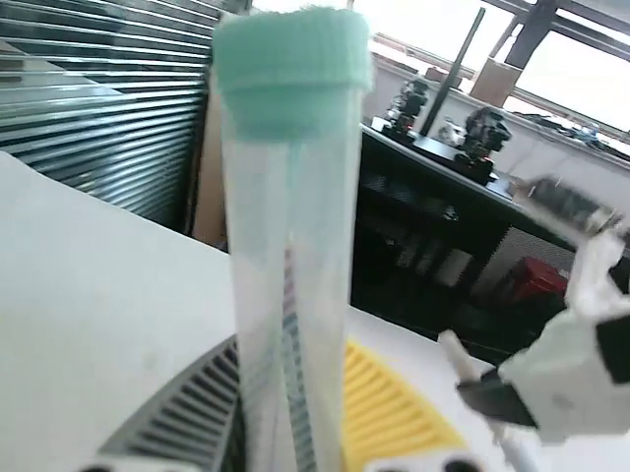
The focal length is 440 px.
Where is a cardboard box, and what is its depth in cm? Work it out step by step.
Pixel: (496, 81)
Edges: (478, 75), (512, 90)
Size in pixels = √((512 - 478)² + (90 - 75)²) = 37 px
Actual size ≈ 15.9 cm
Distance from the camera = focal length · actual size / size in pixels = 440 · 15.9 / 37 = 189.1 cm
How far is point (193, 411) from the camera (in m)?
0.128
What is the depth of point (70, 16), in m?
0.699
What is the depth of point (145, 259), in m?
0.513
